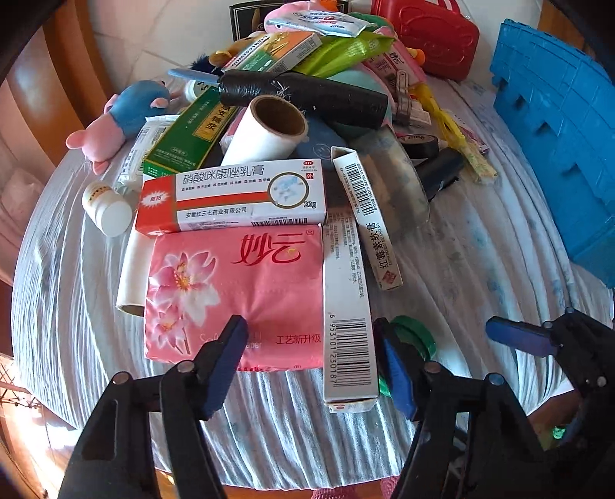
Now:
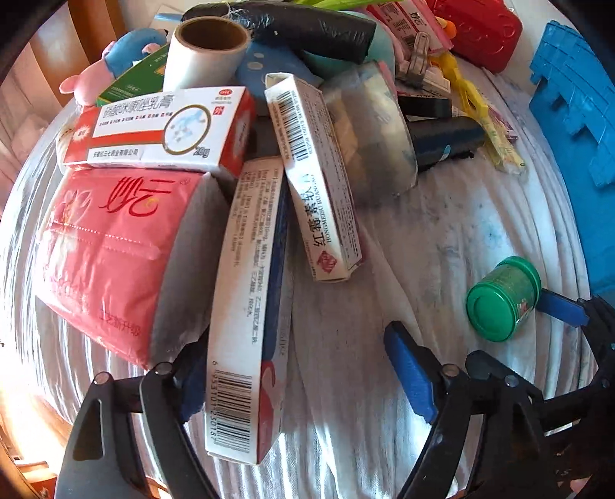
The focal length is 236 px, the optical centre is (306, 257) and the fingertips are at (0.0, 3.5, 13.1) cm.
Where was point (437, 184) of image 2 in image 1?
[438, 210]
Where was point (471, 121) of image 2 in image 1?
[453, 152]
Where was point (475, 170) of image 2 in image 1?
[461, 191]
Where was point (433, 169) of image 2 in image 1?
[433, 199]
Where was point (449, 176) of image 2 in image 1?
[444, 201]
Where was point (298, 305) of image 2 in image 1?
[377, 306]
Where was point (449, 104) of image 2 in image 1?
[436, 142]
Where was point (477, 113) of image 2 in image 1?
[455, 137]
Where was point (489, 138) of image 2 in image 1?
[467, 161]
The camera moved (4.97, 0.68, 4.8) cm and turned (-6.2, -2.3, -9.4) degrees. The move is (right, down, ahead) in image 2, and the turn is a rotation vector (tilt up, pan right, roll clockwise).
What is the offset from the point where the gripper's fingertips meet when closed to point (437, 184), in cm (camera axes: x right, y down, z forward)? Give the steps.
In image 1: (438, 210)
Lens distortion: too large to triangulate
Estimated depth ≈ 14.0 cm
Right of the camera ≈ 9.1 cm
Down from the camera ≈ -5.1 cm
From the fingertips = (right, down, depth) - fingertips = (9.1, -5.1, 14.0) - (0.0, 3.5, 13.1) = (9.1, -8.6, 0.9) cm
Between the fingers? no
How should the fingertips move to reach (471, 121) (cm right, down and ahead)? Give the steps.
In image 1: (453, 152)
Lens distortion: too large to triangulate
Estimated depth ≈ 14.2 cm
Right of the camera ≈ 14.4 cm
Down from the camera ≈ -11.9 cm
From the fingertips = (right, down, depth) - fingertips = (14.4, -11.9, 14.2) - (0.0, 3.5, 13.1) = (14.4, -15.4, 1.1) cm
Between the fingers? no
